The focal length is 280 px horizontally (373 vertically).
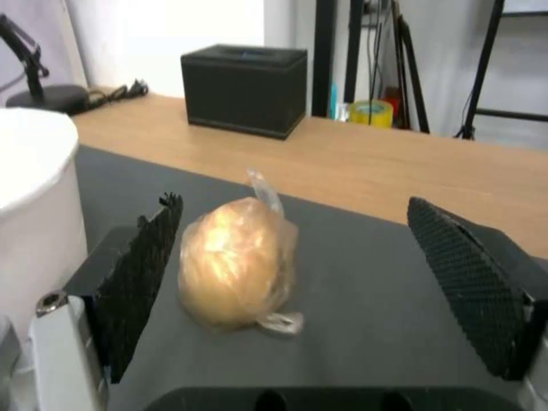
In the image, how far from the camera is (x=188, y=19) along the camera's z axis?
0.60 m

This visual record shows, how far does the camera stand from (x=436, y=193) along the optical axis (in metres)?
0.34

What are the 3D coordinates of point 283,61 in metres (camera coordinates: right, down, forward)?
(0.014, -0.168, 0.430)

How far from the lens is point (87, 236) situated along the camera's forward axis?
0.30 meters

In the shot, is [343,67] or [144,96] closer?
[144,96]

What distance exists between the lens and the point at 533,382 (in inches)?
2.79

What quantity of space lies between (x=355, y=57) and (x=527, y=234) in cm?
97.8

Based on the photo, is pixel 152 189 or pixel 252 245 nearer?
pixel 252 245

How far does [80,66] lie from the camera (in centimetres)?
72.5

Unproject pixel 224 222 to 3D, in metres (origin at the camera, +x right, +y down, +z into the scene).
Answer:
(-0.036, 0.009, 0.196)

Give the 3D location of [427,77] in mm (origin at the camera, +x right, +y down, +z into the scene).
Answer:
(1239, -779, 2240)

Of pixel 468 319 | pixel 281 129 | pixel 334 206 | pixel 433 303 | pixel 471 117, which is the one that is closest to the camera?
pixel 468 319

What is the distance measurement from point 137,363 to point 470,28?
2.60 meters

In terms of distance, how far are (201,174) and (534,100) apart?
2.71m

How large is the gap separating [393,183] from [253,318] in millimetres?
245

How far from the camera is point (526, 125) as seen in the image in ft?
7.00

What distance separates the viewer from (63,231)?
0.673 ft

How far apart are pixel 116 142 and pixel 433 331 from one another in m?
0.51

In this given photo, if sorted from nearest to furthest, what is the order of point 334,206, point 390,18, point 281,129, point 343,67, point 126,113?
1. point 334,206
2. point 281,129
3. point 126,113
4. point 343,67
5. point 390,18

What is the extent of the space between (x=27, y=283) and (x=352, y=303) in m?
0.23

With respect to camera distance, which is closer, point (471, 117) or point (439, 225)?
point (439, 225)

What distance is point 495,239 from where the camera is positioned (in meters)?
0.09

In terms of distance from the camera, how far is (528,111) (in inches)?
83.24
